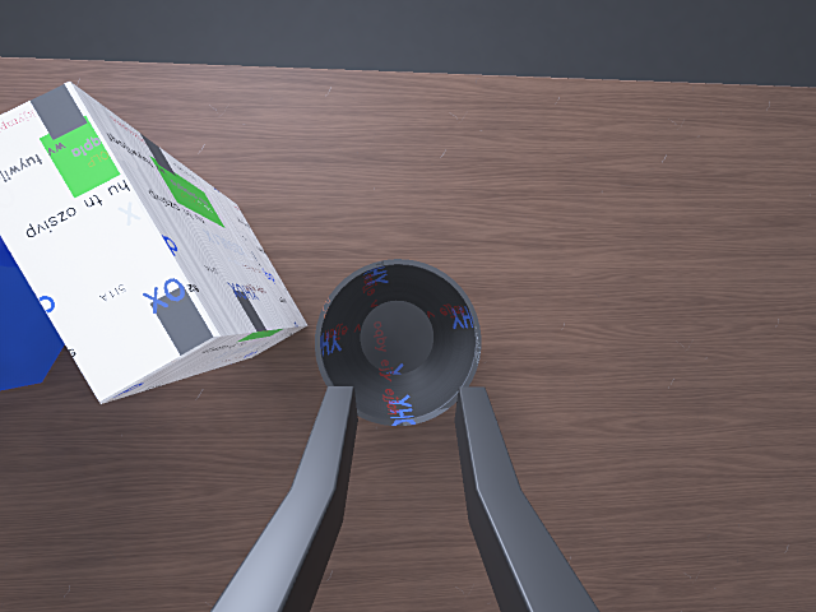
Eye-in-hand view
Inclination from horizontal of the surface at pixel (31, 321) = 90 degrees
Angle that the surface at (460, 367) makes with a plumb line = 17 degrees
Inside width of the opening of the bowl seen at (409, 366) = 9.3 centimetres
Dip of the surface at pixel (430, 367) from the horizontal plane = 52 degrees
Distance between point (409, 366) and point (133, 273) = 16.8 centimetres
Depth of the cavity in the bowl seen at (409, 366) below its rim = 4.3 centimetres
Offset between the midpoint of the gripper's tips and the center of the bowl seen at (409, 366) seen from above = 0.8 centimetres
